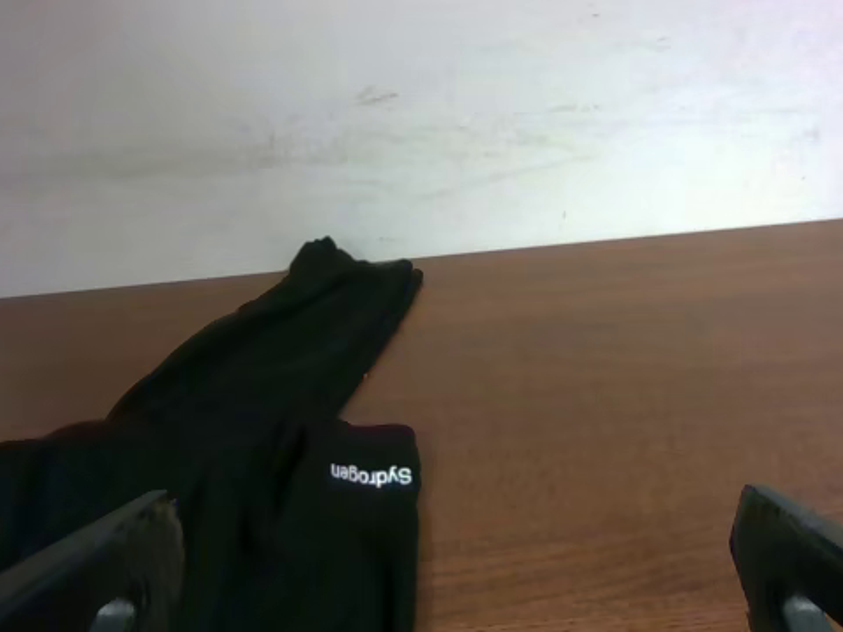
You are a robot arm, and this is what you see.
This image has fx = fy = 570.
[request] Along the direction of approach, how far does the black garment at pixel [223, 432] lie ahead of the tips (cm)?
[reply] 22 cm
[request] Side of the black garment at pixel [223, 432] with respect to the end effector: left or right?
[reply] left
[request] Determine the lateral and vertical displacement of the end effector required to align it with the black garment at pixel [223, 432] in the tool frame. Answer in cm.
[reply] left by 15 cm, then down by 15 cm
